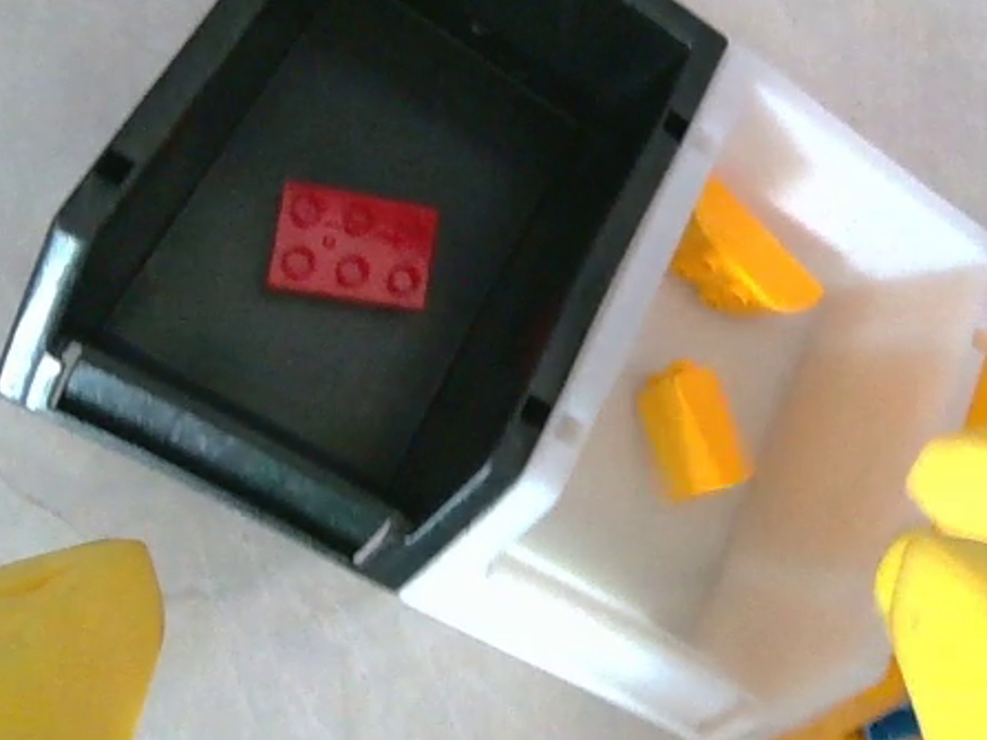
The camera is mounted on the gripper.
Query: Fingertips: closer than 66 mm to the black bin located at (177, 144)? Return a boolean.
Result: false
